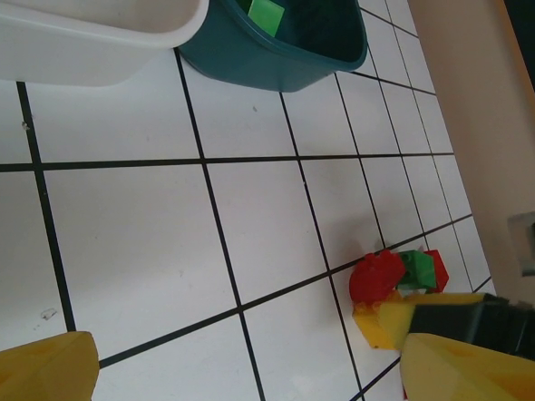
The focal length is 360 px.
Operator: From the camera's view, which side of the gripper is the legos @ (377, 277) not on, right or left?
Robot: left
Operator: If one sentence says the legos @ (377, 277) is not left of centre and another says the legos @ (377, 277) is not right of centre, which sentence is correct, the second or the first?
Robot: the first
